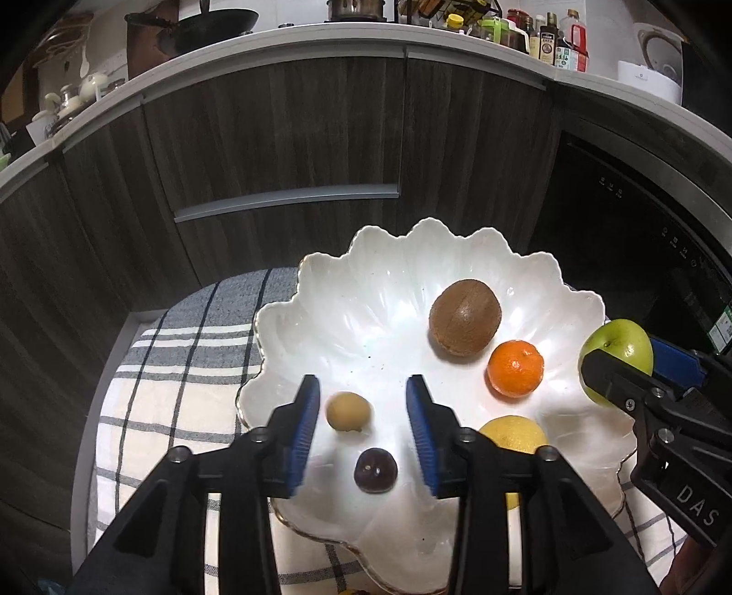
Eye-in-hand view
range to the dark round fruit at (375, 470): 6 inches
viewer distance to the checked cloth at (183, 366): 9 inches
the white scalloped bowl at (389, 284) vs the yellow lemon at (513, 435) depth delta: 5 inches
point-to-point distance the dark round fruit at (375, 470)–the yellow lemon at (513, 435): 3 inches
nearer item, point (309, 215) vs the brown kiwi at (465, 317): the brown kiwi at (465, 317)
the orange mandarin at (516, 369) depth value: 7 inches
